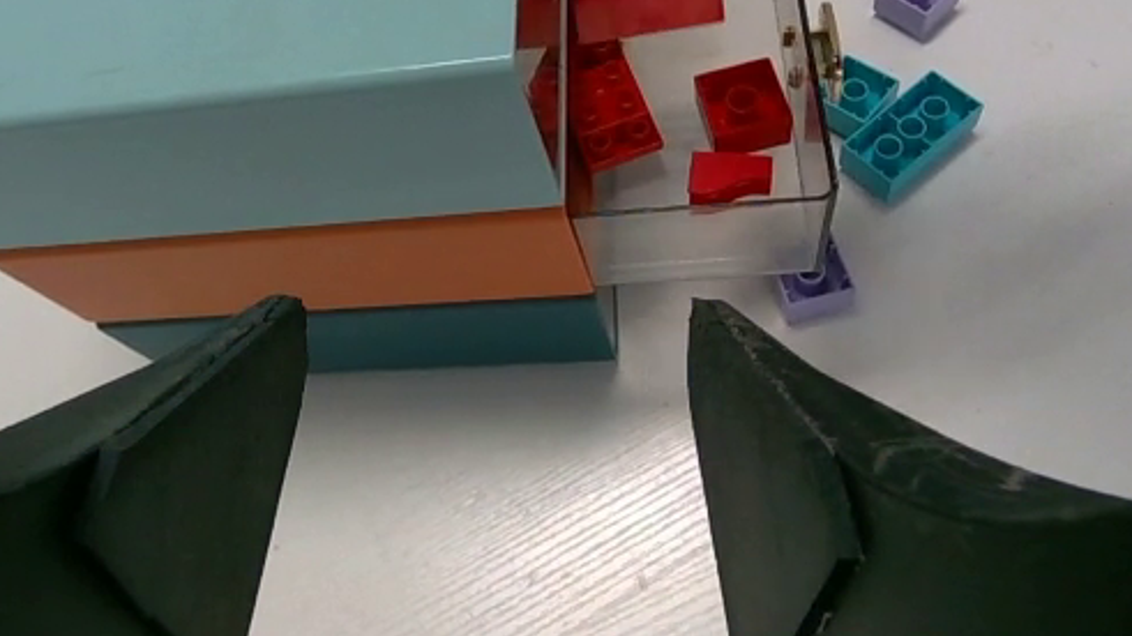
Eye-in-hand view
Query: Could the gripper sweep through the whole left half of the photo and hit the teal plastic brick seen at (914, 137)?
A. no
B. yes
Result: A
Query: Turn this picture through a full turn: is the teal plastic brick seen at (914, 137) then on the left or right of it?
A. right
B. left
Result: A
